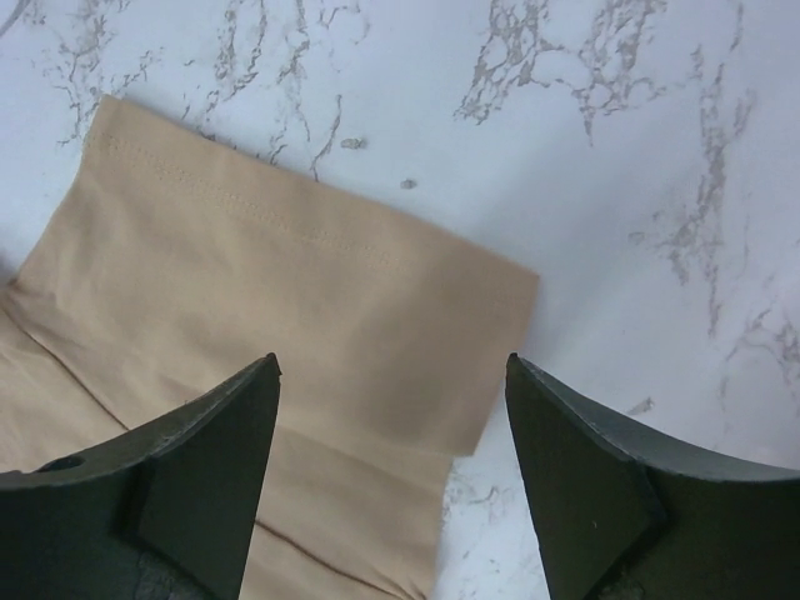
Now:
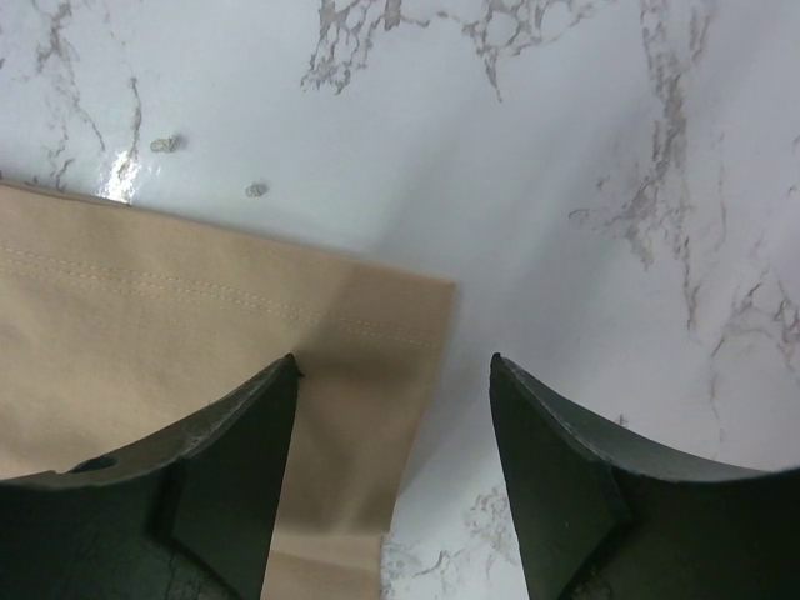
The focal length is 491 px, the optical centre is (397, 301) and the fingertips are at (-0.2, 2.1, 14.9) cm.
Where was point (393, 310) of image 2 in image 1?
[491, 287]
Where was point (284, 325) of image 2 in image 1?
[410, 284]
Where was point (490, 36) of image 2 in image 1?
[591, 100]
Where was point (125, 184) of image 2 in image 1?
[318, 166]
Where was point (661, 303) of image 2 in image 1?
[691, 313]
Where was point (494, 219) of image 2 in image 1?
[574, 230]
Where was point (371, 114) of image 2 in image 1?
[499, 142]
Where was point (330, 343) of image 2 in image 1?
[440, 303]
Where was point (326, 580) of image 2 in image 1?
[401, 494]
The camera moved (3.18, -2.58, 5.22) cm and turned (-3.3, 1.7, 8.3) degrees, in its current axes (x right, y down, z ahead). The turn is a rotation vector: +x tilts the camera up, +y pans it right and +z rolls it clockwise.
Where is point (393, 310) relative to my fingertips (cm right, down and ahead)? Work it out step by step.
In image 1: (491, 287)
Lens distortion: small
Corrected for the turn = (491, 287) rotated by (3.3, -1.7, -8.3) degrees = (471, 246)
Parallax in x = 471 - 393 = 78 px
Pixels from centre = 471 - 397 = 74 px
Depth = (focal length * move right - pixels from centre * move ahead) / parallax = (491 * 3.18 - 74 * 5.22) / 78 = (1561.38 - 386.28) / 78 = 1175.1 / 78 = 15.1 cm
Right of the camera = (x - centre x) * depth / focal length = (393 - 397) * 15.1 / 491 = -0.1 cm
Down from the camera = (y - centre y) * depth / focal length = (310 - 301) * 15.1 / 491 = 0.3 cm
From the fingertips = (right, down, depth) - fingertips = (-0.1, 0.3, 15.1) - (-0.2, 2.1, 14.9) = (0.1, -1.8, 0.2) cm
Between the fingers? maybe
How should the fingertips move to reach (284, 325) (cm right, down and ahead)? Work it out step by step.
In image 1: (410, 284)
Lens distortion: small
Corrected for the turn = (410, 284) rotated by (3.3, -1.7, -8.3) degrees = (391, 255)
Parallax in x = 391 - 284 = 107 px
Pixels from centre = 391 - 397 = -6 px
Depth = (focal length * move right - pixels from centre * move ahead) / parallax = (491 * 3.18 - (-6) * 5.22) / 107 = (1561.38 - (-31.32)) / 107 = 1592.7 / 107 = 14.9 cm
Right of the camera = (x - centre x) * depth / focal length = (284 - 397) * 14.9 / 491 = -3.4 cm
Down from the camera = (y - centre y) * depth / focal length = (325 - 301) * 14.9 / 491 = 0.7 cm
From the fingertips = (right, down, depth) - fingertips = (-3.4, 0.7, 14.9) - (-0.2, 2.1, 14.9) = (-3.2, -1.4, 0.0) cm
Between the fingers? maybe
